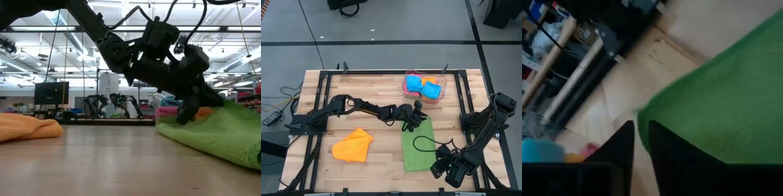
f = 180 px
What is the remaining forward travel for the fingers to reach the folded green microfiber towel at (747,109) in millimetres? No need to be exact.
21 mm
I need to line up with the folded green microfiber towel at (747,109). How far sideways in millimetres? No need to be exact.
right: 76 mm
